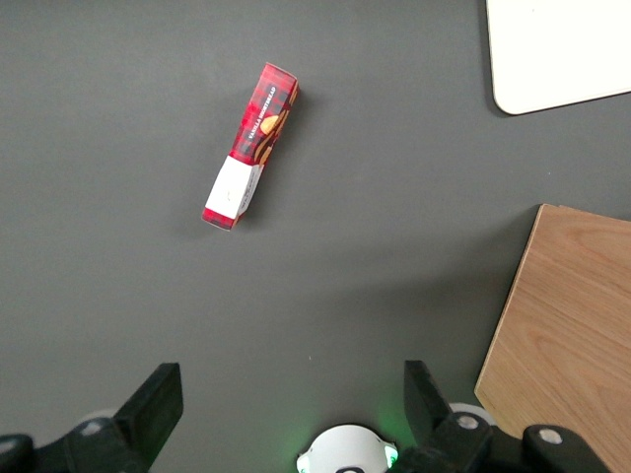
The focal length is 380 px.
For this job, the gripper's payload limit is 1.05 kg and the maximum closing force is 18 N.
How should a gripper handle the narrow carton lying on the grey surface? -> It should be grasped gently across its narrow sides so that the cardboard is not crushed.
Range to the spot at pixel (131,301)? Tell me briefly. -> I'd say 62.7 cm.
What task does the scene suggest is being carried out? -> Possibly picking up a small box
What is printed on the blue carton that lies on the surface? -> The carton is red and white, not blue.
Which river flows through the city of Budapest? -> The Danube
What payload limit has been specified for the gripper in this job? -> The specified payload limit for the gripper is 1.05 kg.
What's the depth of the red cookie box at pixel (249,146) in this frame? Tell me briefly. -> I'd estimate 47.5 cm.
